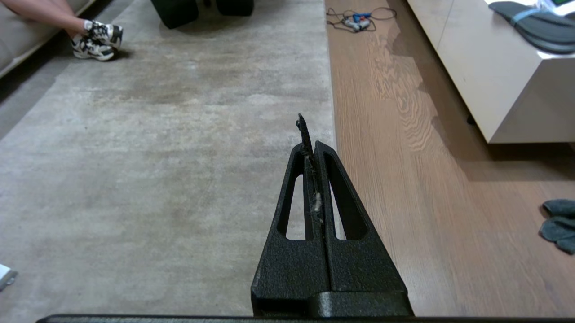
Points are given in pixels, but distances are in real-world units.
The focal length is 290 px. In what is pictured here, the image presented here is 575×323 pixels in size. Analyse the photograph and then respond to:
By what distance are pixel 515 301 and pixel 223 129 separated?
1.066m

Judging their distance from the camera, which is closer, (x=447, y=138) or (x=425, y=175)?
(x=425, y=175)

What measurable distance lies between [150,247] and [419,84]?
1263 mm

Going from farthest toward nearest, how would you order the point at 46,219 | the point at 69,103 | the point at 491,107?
the point at 69,103, the point at 46,219, the point at 491,107

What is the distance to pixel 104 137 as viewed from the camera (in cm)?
120.1

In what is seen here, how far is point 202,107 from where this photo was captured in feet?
4.232

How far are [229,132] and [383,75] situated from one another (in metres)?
0.773

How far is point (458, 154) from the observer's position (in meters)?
1.029

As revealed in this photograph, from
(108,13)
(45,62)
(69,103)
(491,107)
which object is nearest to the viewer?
(491,107)

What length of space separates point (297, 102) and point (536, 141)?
2.800 feet

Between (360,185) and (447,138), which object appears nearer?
(360,185)

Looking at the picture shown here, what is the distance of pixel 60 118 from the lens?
1.298 m

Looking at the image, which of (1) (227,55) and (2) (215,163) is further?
(1) (227,55)

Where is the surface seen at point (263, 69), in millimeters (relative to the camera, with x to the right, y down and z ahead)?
(-119, -472, 1460)

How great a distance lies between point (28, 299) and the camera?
802 millimetres

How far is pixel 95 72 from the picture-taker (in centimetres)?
154.2

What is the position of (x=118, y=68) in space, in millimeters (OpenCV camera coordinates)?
(-899, -511, 1548)

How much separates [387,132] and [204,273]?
0.818 m

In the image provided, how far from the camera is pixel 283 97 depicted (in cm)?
130.3

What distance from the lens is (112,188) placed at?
1.029 metres

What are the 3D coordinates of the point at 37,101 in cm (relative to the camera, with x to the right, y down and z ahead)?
(-120.9, -30.1, 139.7)

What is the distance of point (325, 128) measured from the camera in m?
1.156

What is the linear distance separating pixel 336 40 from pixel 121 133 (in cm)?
119.3
